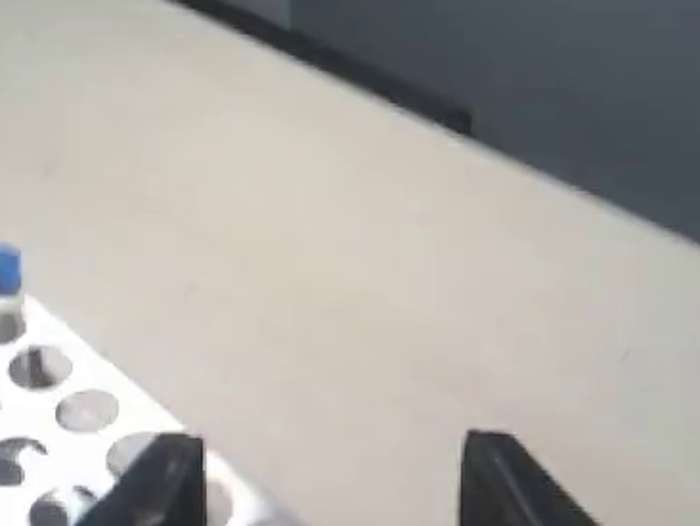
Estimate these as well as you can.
What side-to-side motion aligns the claw with the lone tube seen at (0, 268)? Left by 4.0 inches.
tcp to the lone tube seen at (0, 268) along the approach axis, how far 6.8 inches.
